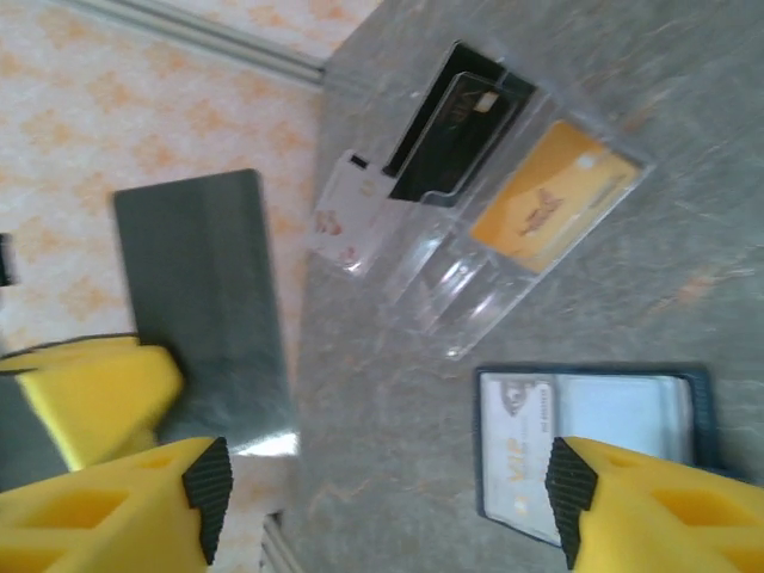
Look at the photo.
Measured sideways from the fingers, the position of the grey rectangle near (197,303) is 5.9 cm left.
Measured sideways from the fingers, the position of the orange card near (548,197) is 9.2 cm right.
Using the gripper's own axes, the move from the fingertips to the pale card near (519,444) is 8.4 cm right, 14.8 cm down and 15.1 cm forward.
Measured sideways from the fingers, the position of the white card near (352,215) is 2.6 cm left.
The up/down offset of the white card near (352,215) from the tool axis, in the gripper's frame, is 3.4 cm down.
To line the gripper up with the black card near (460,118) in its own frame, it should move 4.0 cm right and 4.2 cm up.
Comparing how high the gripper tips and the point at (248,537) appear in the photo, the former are higher.
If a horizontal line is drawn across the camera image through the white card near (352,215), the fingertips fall below it.
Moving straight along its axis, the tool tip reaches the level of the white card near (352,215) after 26.4 cm.
